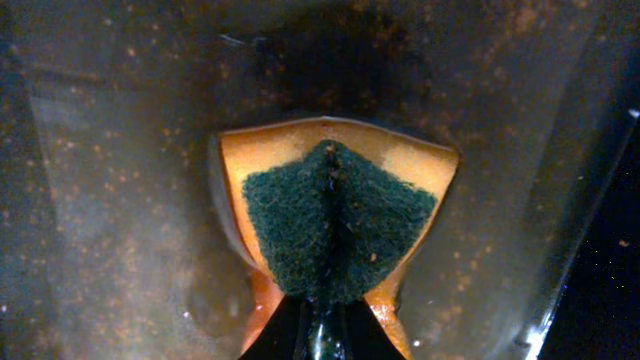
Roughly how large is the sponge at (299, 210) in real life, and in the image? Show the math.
Actual span ≈ 4.1 cm
Endpoints: (246, 180), (396, 264)
Span in the image = sqrt((396 - 246)^2 + (264 - 180)^2) = 172 px
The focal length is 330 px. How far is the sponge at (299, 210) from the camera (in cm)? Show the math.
Depth = focal length * actual span / span in the image = 330 * 4.1 / 172 = 7.9 cm
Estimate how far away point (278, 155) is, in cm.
7.5
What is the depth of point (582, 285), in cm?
9.5
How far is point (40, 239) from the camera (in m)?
0.10
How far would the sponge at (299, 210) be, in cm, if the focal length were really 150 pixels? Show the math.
Depth = focal length * actual span / span in the image = 150 * 4.1 / 172 = 3.6 cm
